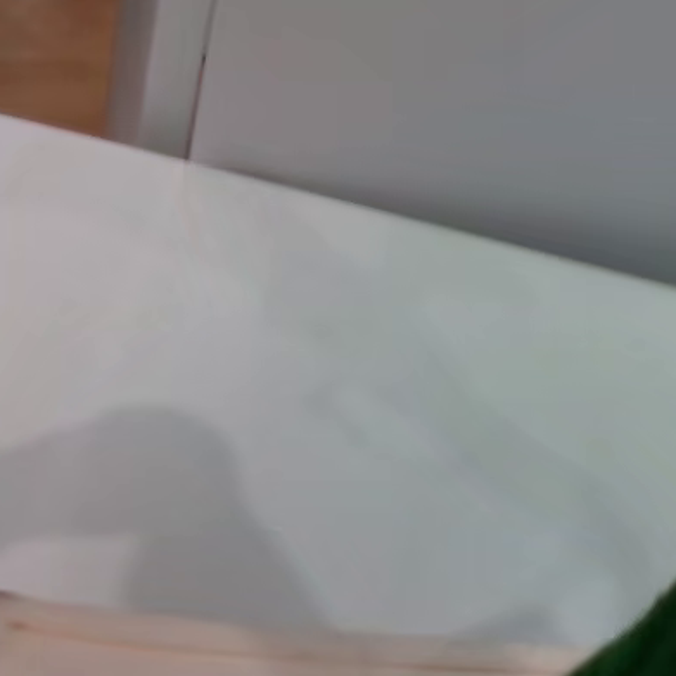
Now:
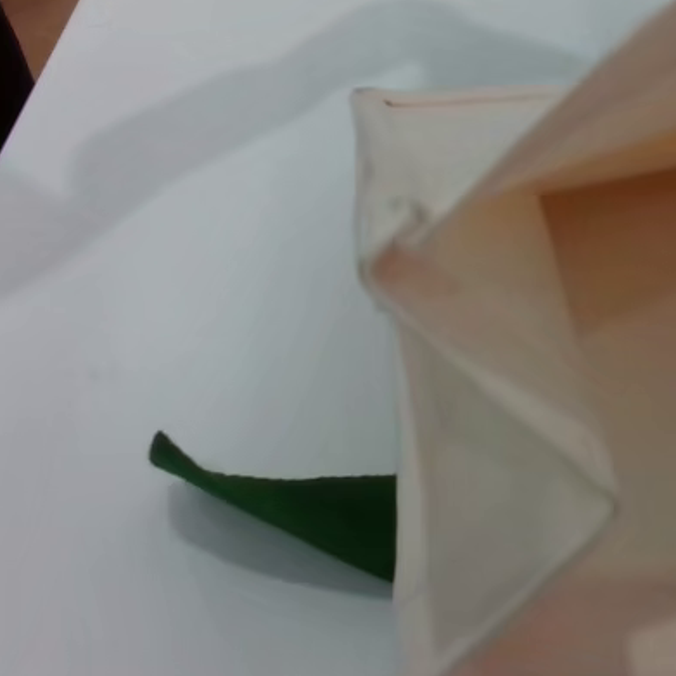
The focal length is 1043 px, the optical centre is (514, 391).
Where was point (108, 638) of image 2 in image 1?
out of view
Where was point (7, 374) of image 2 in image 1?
out of view
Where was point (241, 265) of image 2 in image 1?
out of view
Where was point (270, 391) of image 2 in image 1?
out of view
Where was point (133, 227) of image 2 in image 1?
out of view
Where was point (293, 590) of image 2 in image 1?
out of view
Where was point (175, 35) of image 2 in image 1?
out of view
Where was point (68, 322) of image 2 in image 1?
out of view
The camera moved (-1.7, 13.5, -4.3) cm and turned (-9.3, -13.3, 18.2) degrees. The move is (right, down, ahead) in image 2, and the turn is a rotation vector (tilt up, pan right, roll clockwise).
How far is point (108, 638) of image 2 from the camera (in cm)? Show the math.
In image 1: out of view, so can't triangulate
Estimated depth: about 27.8 cm
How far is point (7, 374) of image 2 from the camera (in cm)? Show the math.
In image 1: out of view, so can't triangulate
Estimated depth: about 33.7 cm
